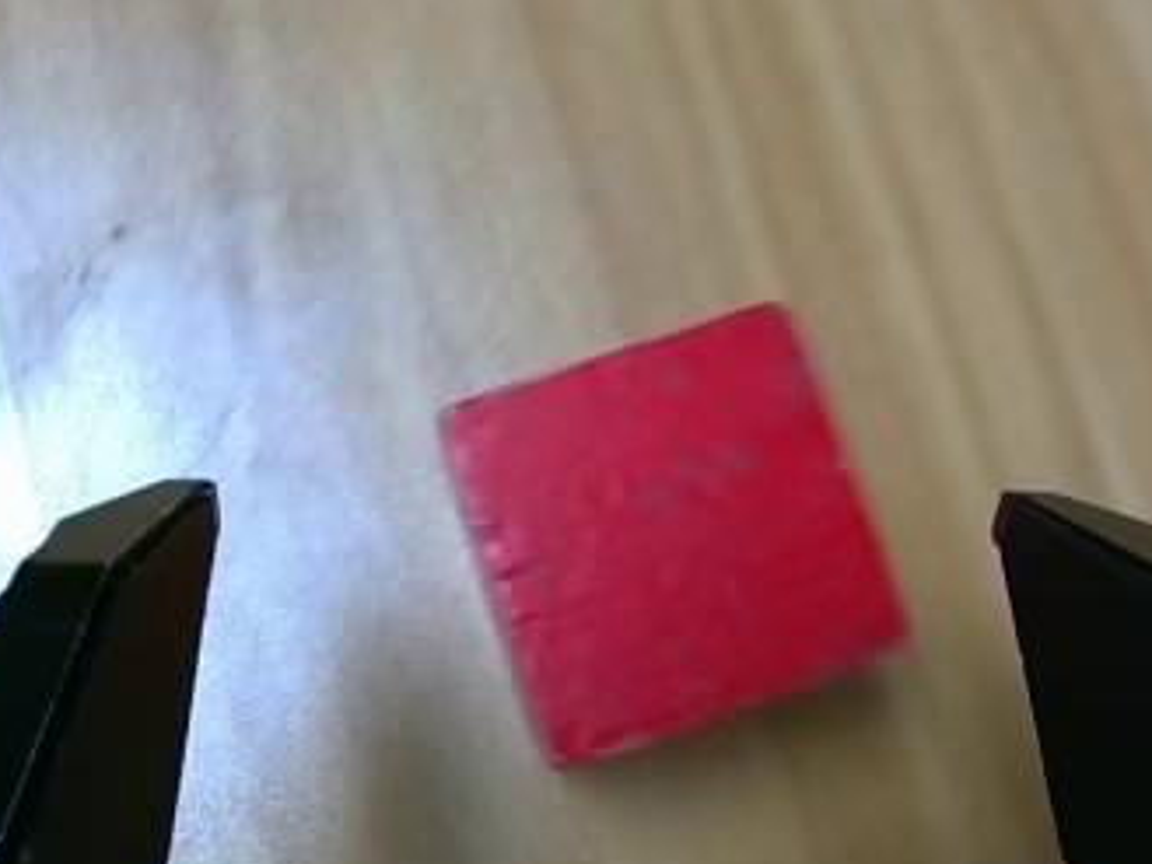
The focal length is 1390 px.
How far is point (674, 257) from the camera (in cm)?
18.6
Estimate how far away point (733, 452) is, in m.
0.15
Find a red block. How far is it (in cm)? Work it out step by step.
Location: (677, 547)
Edge pixels: (610, 354), (733, 708)
Size in pixels = √((733 − 610)² + (708 − 354)²) = 375 px
Physical size ≈ 4.0 cm
Distance from the camera = focal length × physical size / size in pixels = 1390 × 4.0 / 375 = 14.8 cm
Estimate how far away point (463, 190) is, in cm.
18.8
